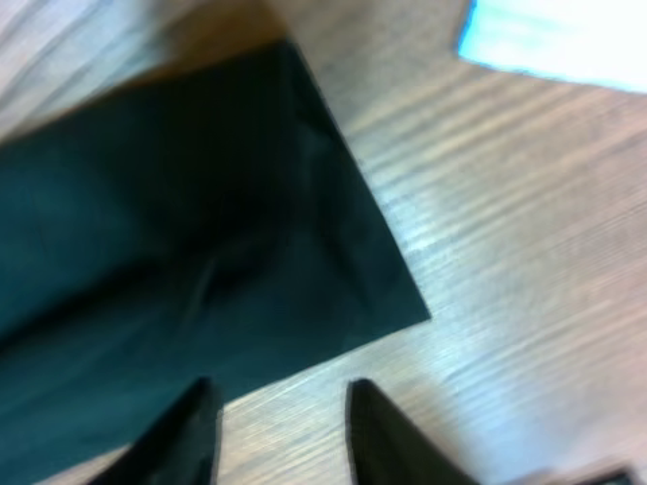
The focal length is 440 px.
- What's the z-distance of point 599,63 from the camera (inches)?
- approx. 6.7 inches
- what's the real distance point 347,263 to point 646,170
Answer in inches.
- approx. 5.4 inches
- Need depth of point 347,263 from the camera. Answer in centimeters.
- approx. 19.7 centimeters
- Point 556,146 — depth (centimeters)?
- approx. 18.9 centimeters
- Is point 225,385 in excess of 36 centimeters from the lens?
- no
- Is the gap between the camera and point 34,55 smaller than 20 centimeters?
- yes
